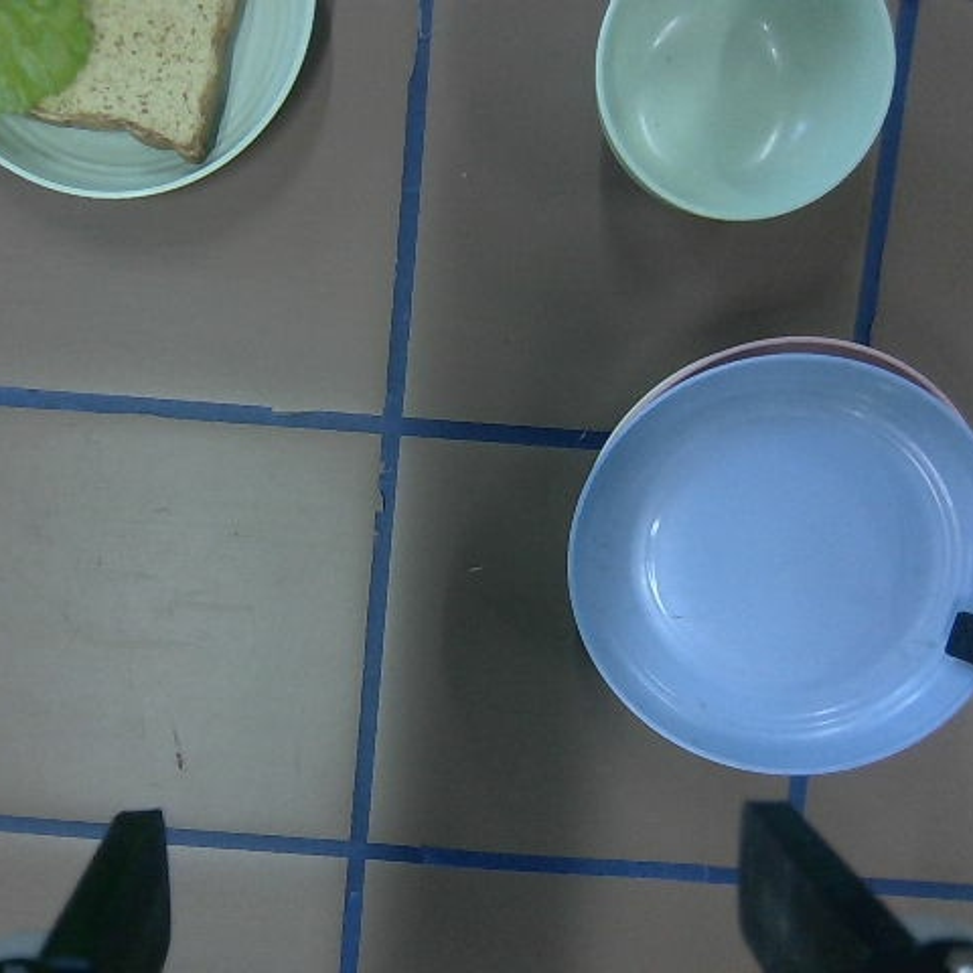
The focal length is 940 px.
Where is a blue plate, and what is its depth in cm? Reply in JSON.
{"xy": [789, 526], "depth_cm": 49.7}
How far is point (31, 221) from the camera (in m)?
0.487
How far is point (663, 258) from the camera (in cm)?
48.7
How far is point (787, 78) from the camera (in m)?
0.461
